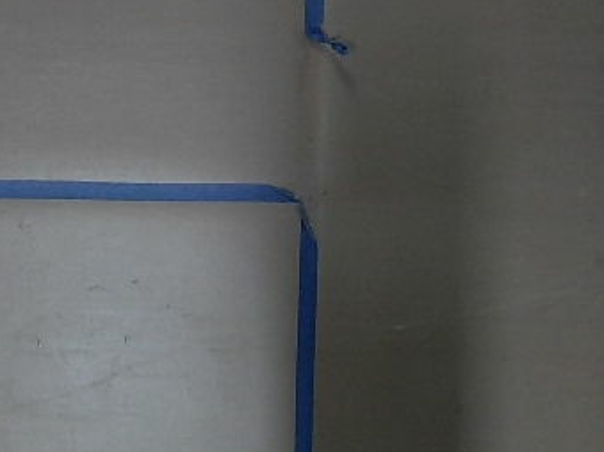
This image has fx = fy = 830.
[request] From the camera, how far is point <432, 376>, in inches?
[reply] About 18.6 in.
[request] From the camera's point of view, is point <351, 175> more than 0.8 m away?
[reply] No.
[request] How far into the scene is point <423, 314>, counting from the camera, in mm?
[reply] About 468 mm.
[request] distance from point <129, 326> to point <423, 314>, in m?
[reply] About 0.165 m.
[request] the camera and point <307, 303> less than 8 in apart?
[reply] No.
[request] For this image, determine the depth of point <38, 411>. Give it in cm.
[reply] About 46.8 cm.
